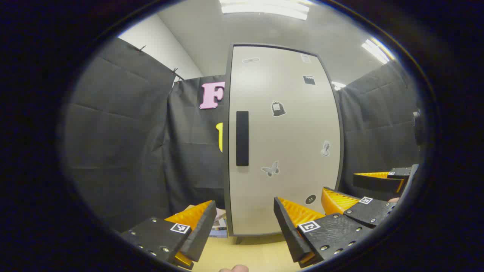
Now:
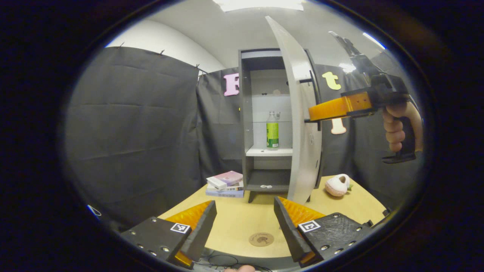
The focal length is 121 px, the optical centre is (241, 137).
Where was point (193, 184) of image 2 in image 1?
[161, 212]
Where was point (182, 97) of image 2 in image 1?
[150, 106]
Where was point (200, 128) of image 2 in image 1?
[167, 147]
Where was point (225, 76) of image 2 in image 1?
[204, 85]
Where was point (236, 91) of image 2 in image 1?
[215, 104]
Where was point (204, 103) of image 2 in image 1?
[174, 115]
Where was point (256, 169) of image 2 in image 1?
hidden
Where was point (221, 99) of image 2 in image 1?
[195, 113]
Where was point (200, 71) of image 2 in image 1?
[177, 76]
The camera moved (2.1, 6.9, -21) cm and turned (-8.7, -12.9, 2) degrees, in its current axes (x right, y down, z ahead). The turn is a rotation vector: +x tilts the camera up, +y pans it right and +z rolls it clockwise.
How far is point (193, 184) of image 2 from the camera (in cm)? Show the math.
Same point in image 1: (161, 212)
Lens distortion: too large to triangulate
Depth: about 107.0 cm
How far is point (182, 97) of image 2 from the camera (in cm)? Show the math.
Same point in image 1: (150, 106)
Lens distortion: too large to triangulate
Depth: about 104.3 cm
